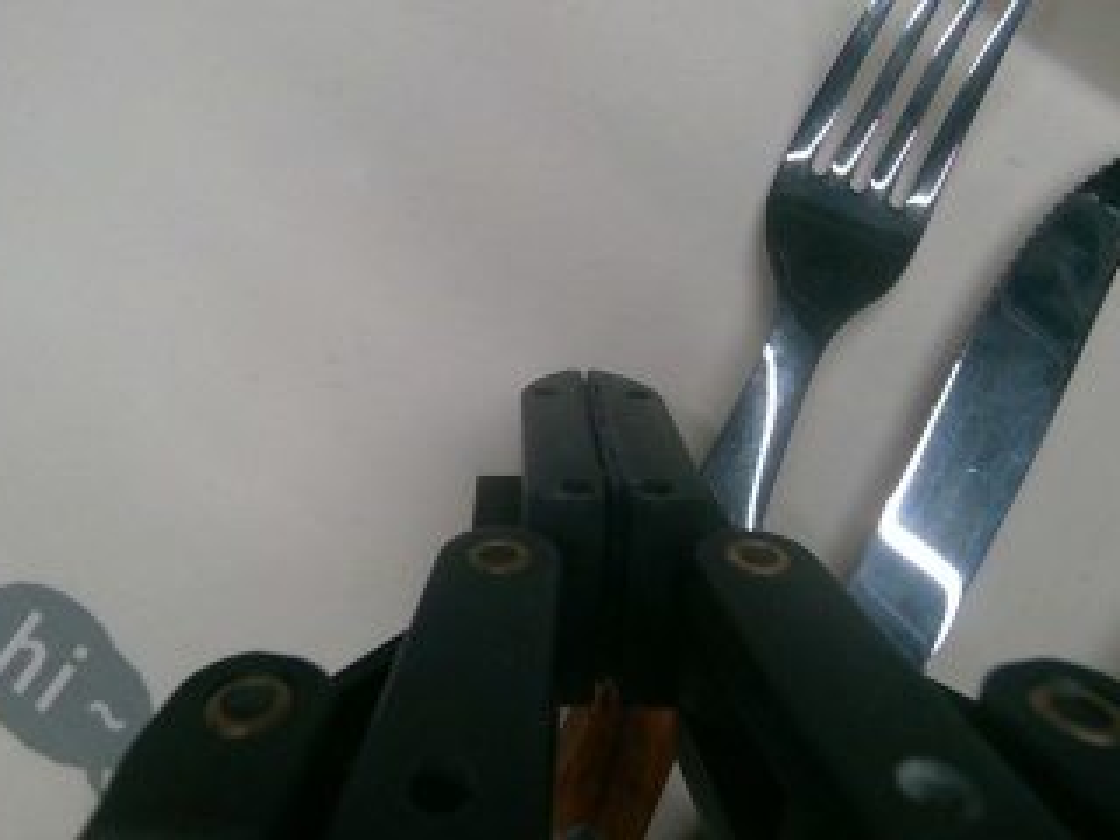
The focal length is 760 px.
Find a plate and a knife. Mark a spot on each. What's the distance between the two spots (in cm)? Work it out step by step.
Plate: pixel (211, 239), depth ≈ 12.1 cm
Knife: pixel (943, 512), depth ≈ 10.6 cm
Gap in the image plane ≈ 11.6 cm
Depth gap = 12.1 − 10.6 = 1.5 cm
Total distance = √(gap in the image plane² + depth gap²) = √(11.6² + 1.5²) = 11.7 cm
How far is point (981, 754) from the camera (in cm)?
4.7
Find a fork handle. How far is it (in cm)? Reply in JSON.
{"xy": [740, 470], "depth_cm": 10.9}
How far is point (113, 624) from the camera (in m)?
0.109
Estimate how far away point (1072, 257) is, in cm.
11.1
